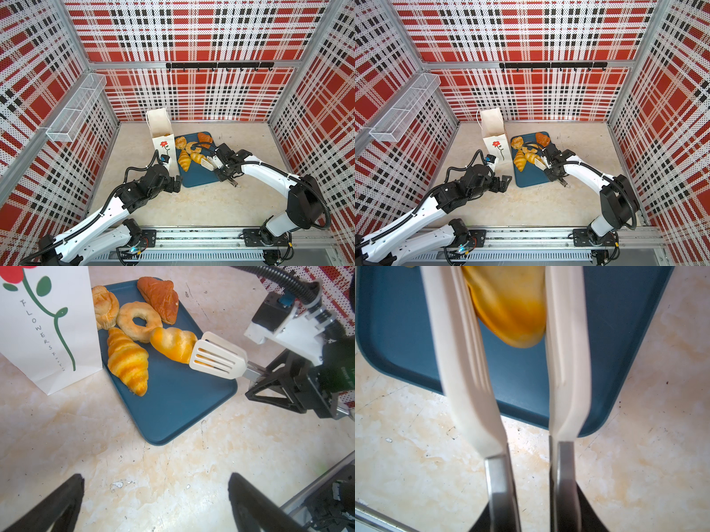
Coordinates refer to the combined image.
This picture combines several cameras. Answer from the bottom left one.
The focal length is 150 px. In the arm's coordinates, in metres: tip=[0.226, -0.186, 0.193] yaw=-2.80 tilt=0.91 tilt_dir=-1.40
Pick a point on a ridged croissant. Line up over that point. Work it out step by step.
Ridged croissant: pixel (127, 362)
Where the gripper would land: (131, 474)
Gap right in the image ≈ -0.021 m
Gap up in the image ≈ 0.176 m
Image right, in the arm's axes = (cos(yaw), sin(yaw)) = (cos(-2.80), sin(-2.80)) = (-0.942, -0.335)
Image up, in the arm's axes = (-sin(yaw), cos(yaw)) = (0.335, -0.942)
Move = gap right · image right + gap up · image up = -0.021 · (-0.942, -0.335) + 0.176 · (0.335, -0.942) = (0.079, -0.159) m
New position = tip + move = (0.226, -0.186) + (0.079, -0.159) = (0.305, -0.345) m
Length of the move = √(0.079² + (-0.159)²) = 0.178 m
Already lined up (within 0.02 m)? 0.178 ≥ 0.02, so no
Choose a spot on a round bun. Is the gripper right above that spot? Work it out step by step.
Round bun: pixel (106, 306)
Where the gripper would land: (131, 474)
Gap right in the image ≈ -0.074 m
Gap up in the image ≈ 0.291 m
Image right, in the arm's axes = (cos(yaw), sin(yaw)) = (cos(-2.80), sin(-2.80)) = (-0.942, -0.335)
Image up, in the arm's axes = (-sin(yaw), cos(yaw)) = (0.335, -0.942)
Move = gap right · image right + gap up · image up = -0.074 · (-0.942, -0.335) + 0.291 · (0.335, -0.942) = (0.167, -0.249) m
New position = tip + move = (0.226, -0.186) + (0.167, -0.249) = (0.393, -0.435) m
Length of the move = √(0.167² + (-0.249)²) = 0.300 m
Lined up (within 0.02 m)? 0.300 ≥ 0.02, so no
